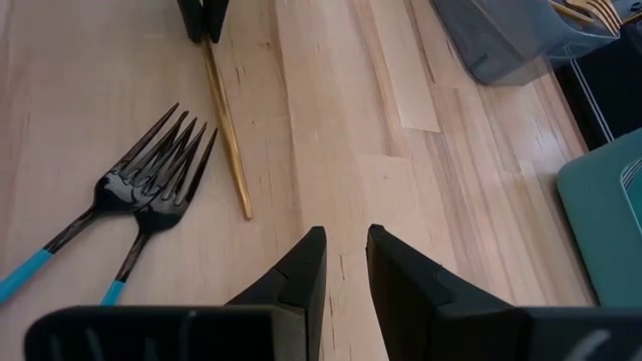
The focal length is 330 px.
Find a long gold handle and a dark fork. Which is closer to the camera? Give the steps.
Long gold handle: pixel (217, 88), depth ≈ 18.5 cm
Dark fork: pixel (158, 216), depth ≈ 14.7 cm
Compare the depths: 14.7 < 18.5
Closer: dark fork
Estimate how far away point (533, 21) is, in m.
0.26
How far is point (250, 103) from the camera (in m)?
0.19
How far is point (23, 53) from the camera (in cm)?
14.8
